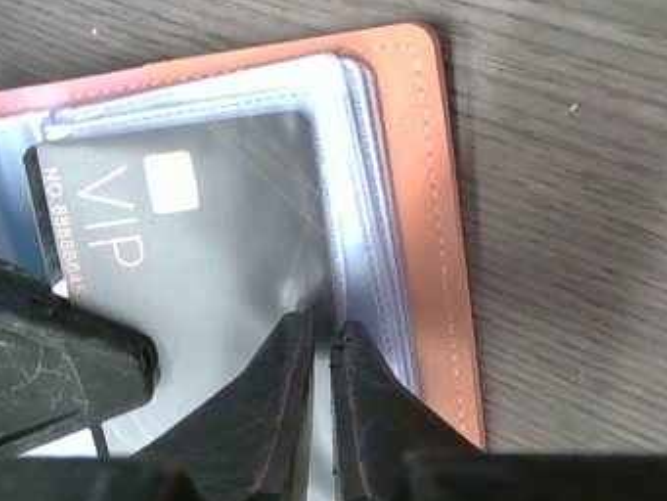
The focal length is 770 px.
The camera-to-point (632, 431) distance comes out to 139 millimetres.
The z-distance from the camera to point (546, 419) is 146 millimetres.
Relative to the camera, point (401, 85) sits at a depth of 136 millimetres.
